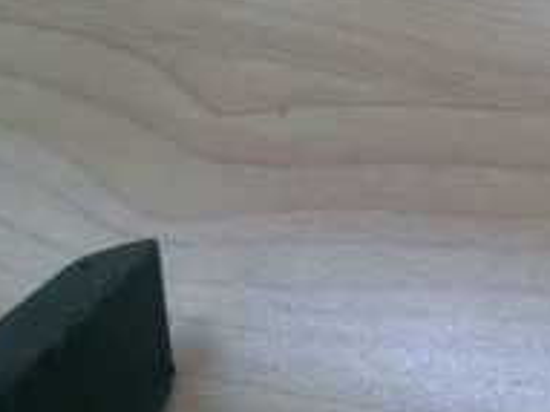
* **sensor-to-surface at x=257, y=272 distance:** 11.4 centimetres
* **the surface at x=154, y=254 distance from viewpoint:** 8.8 centimetres
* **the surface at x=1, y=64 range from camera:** 14.6 centimetres
